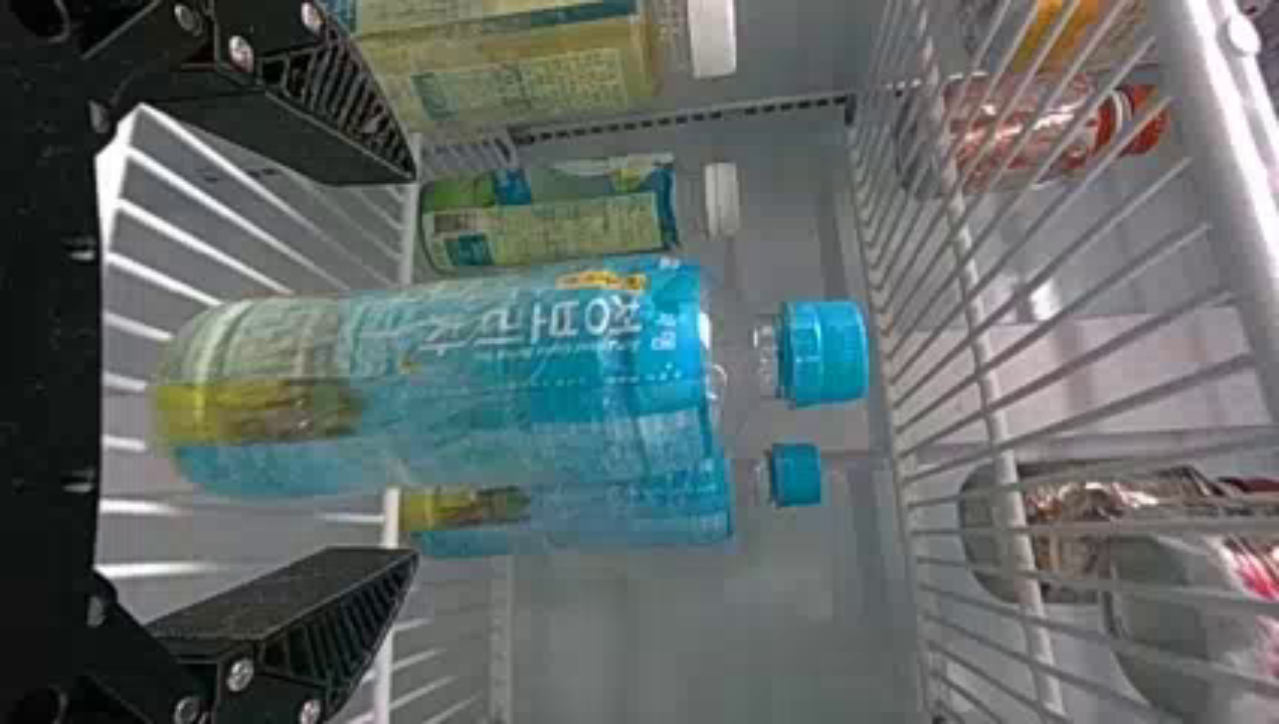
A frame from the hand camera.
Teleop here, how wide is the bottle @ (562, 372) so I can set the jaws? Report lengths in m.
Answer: 0.061 meters.
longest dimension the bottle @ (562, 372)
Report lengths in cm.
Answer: 20.1 centimeters.
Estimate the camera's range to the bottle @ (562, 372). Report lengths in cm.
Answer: 17.5 centimeters.
